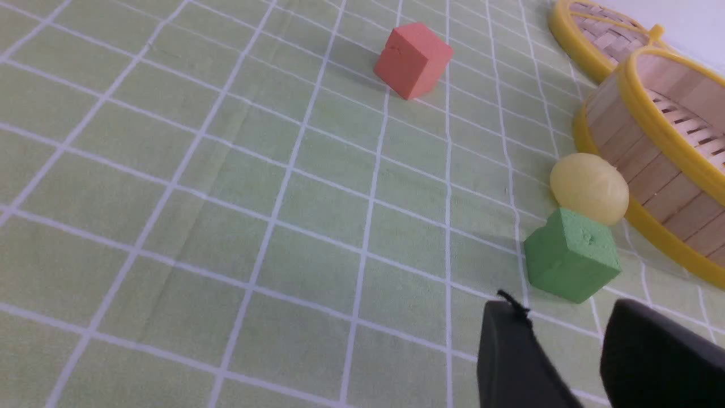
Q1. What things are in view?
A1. In view are a red block, a green block, a rounded pale yellow object, a basket with a yellow rim, another yellow-rimmed woven piece behind it, and dark gripper fingers.

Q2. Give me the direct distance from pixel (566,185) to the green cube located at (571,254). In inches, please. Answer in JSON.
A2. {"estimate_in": 3.5}

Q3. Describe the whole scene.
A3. A green surface with a pale grid of lines fills most of the view, with a reddish block near the top. On the right are a green block, a rounded pale yellow object and a tan basket with a yellow rim. Dark gripper fingers reach in from the bottom edge.

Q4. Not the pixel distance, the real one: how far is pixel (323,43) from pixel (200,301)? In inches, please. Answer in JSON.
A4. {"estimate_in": 8.8}

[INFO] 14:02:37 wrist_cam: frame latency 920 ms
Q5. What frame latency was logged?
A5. 920 ms

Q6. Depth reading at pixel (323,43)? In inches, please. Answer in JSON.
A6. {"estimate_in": 14.2}

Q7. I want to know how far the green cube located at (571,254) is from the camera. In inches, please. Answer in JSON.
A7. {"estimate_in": 10.5}

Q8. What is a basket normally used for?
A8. A basket is normally used for holding or carrying things.

